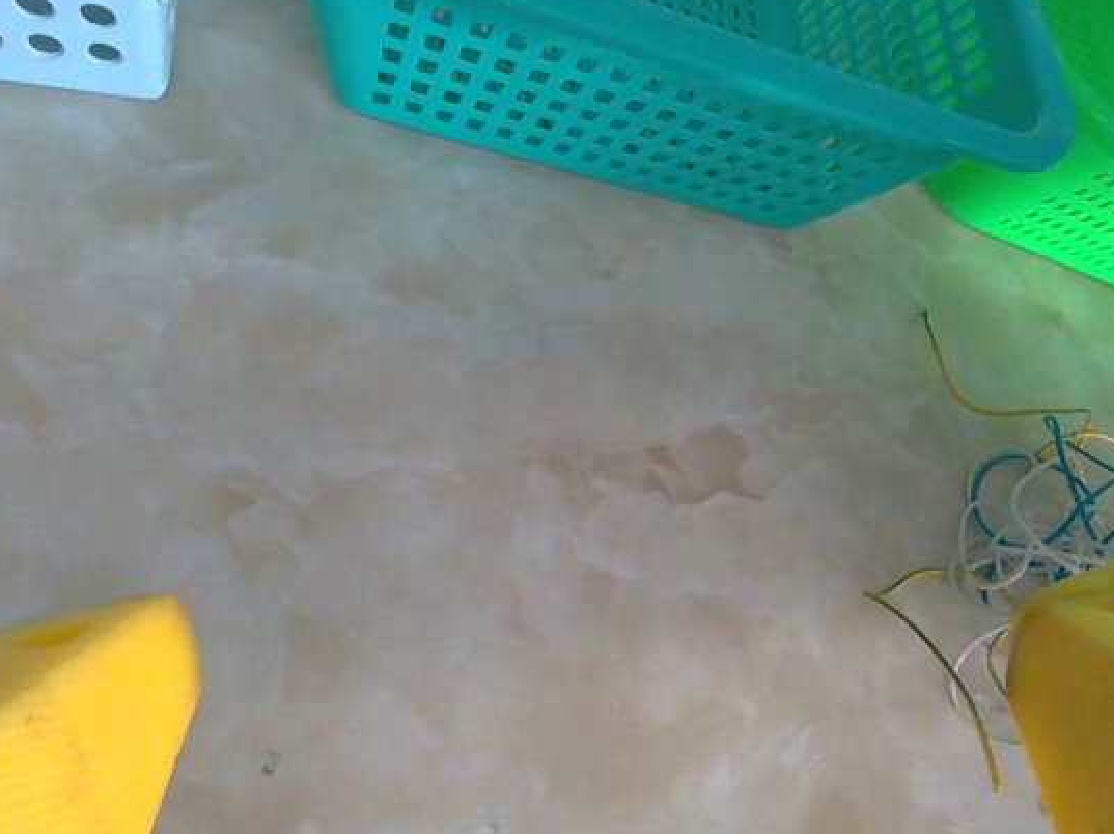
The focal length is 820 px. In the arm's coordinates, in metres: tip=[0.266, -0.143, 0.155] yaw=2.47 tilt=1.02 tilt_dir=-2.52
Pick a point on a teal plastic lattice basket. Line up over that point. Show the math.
Teal plastic lattice basket: pixel (681, 57)
Spot straight below the gripper: (375, 722)
Offset right in the image ~ 0.037 m
Offset up in the image ~ 0.148 m
Image right, in the arm's axes = (cos(yaw), sin(yaw)) = (cos(2.47), sin(2.47)) = (-0.783, 0.622)
Image up, in the arm's axes = (-sin(yaw), cos(yaw)) = (-0.622, -0.783)
Move = offset right * image right + offset up * image up = 0.037 * (-0.783, 0.622) + 0.148 * (-0.622, -0.783) = (-0.121, -0.093) m
Target = tip + move = (0.266, -0.143) + (-0.121, -0.093) = (0.145, -0.236) m
Distance to move = sqrt((-0.121)**2 + (-0.093)**2) = 0.153 m
Lined up before the move (within 0.02 m)? 0.153 >= 0.02, so no
